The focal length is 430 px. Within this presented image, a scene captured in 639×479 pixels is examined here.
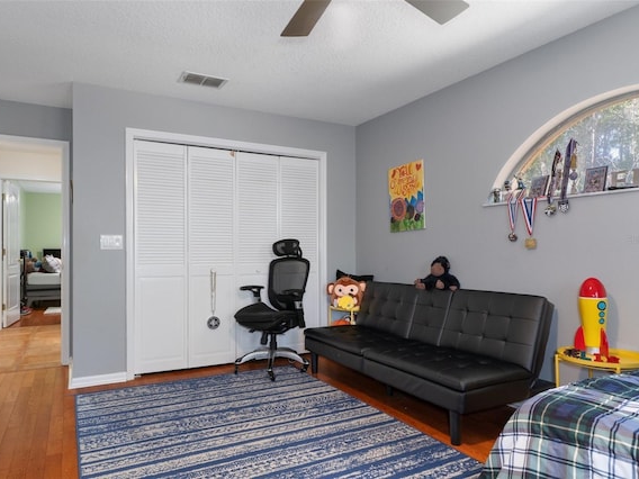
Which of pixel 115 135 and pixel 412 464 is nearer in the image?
pixel 412 464

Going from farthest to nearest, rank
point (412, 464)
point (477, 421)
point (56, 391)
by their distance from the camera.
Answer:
point (56, 391) → point (477, 421) → point (412, 464)

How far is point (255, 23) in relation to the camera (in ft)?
8.64

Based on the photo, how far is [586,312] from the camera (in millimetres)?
2513

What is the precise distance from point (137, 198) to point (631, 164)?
3.68m

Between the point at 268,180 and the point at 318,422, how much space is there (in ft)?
8.27

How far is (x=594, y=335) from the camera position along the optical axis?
2.48 m

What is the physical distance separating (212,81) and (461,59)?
1984 mm

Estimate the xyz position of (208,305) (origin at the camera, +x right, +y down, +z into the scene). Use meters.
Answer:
(-1.07, 0.64, 4.13)

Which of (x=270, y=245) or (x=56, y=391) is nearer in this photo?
(x=56, y=391)

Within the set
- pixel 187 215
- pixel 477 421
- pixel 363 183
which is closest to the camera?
pixel 477 421

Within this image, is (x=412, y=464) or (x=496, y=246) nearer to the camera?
(x=412, y=464)

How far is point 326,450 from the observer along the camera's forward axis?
94.0 inches

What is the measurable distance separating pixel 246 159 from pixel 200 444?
275cm

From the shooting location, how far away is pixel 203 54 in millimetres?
3055

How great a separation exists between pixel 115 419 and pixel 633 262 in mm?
3325

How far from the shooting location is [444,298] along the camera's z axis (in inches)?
134

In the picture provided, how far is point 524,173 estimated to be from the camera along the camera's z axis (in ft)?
10.5

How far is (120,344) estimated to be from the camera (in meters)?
3.67

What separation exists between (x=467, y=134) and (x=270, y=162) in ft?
6.44

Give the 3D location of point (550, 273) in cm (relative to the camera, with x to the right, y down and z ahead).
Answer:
(155, 23, 293)

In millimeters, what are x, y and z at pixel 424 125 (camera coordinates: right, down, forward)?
(963, -1048, 3967)

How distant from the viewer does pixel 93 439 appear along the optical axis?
251 cm
